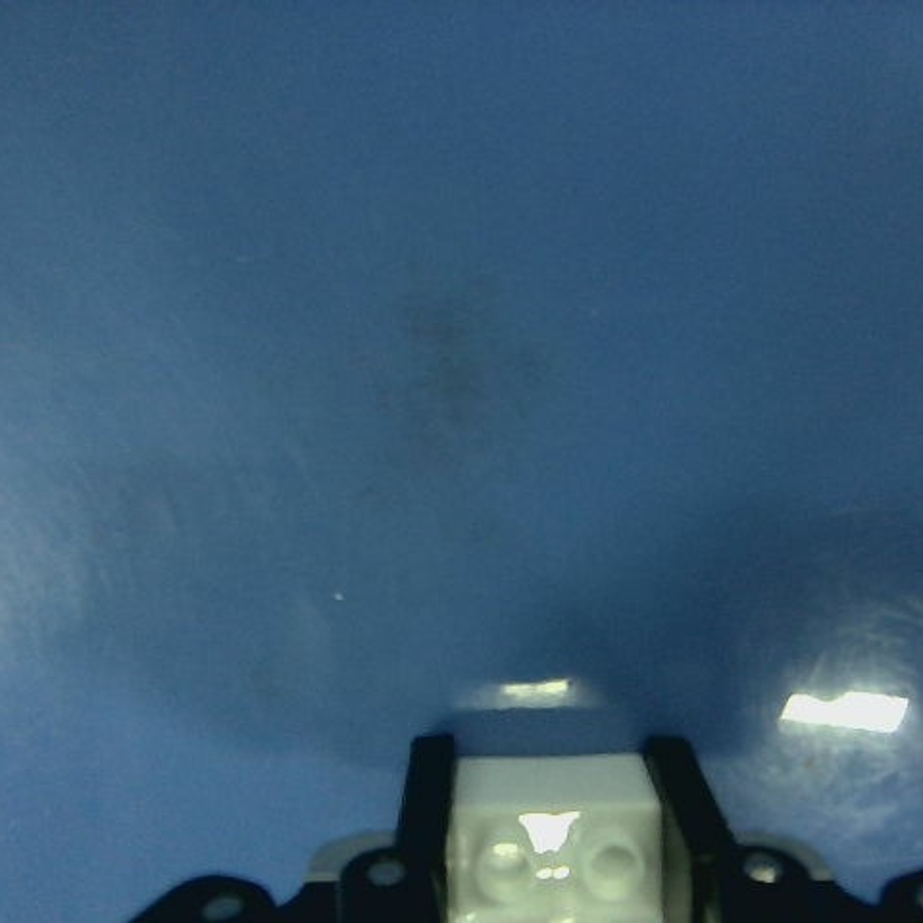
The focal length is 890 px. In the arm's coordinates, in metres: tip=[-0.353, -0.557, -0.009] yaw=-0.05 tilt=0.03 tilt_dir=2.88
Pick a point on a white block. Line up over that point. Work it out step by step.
White block: pixel (554, 835)
Where the gripper would land: (558, 784)
Error right in the picture ≈ -0.002 m
Error up in the picture ≈ 0.001 m
Picture right, in the arm's axes = (cos(yaw), sin(yaw)) = (cos(-0.05), sin(-0.05)) = (0.999, -0.050)
Picture up, in the arm's axes = (-sin(yaw), cos(yaw)) = (0.050, 0.999)
Move = error right × picture right + error up × picture up = -0.002 × (0.999, -0.050) + 0.001 × (0.050, 0.999) = (-0.002, 0.001) m
New position = tip + move = (-0.353, -0.557) + (-0.002, 0.001) = (-0.355, -0.556) m
Distance to move = √((-0.002)² + 0.001²) = 0.002 m
Lined up before the move (within 0.02 m)? 0.002 < 0.02, so yes
